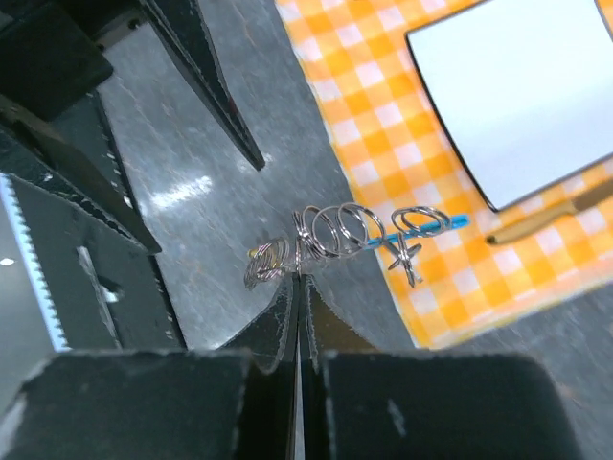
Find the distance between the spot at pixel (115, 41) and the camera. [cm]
16.6 cm

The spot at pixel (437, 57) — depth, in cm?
40.3 cm

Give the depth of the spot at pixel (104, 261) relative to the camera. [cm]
40.5 cm

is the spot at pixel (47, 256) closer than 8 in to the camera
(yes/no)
no

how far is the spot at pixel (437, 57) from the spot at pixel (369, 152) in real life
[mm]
126 mm

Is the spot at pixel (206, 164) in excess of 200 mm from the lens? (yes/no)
yes

